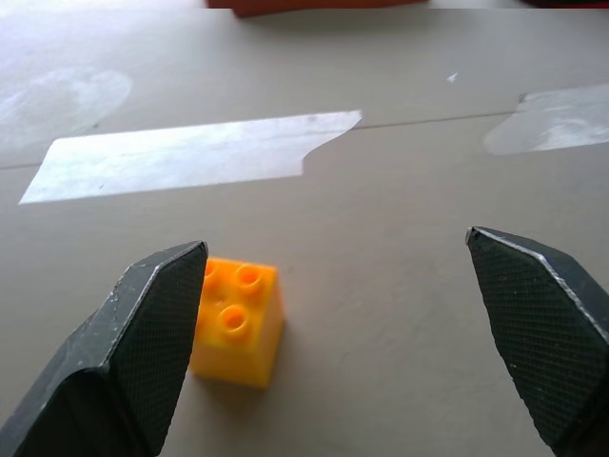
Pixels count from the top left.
Input: Point column 77, row 95 to point column 554, row 320, how far? Answer in cm. A rough figure will do.
Output: About 34 cm.
Input: Measure how far point column 149, row 107 and point column 166, row 372 are from each other. Answer in cm. A rough figure will do.
Output: About 25 cm.
Input: Roughly how far is point column 499, row 343 from point column 45, row 106 in the actual scene? Answer in cm. A rough figure will do.
Output: About 34 cm.
Input: Which is the closer of the two, point column 45, row 106 or point column 554, row 320?
Output: Point column 554, row 320.
Input: I'd like to know which is nearer the camera: point column 149, row 107 or point column 166, row 372.
Output: Point column 166, row 372.
Input: Is point column 499, row 343 nearer to the camera than point column 77, row 95, or the other way round?
Output: Point column 499, row 343.
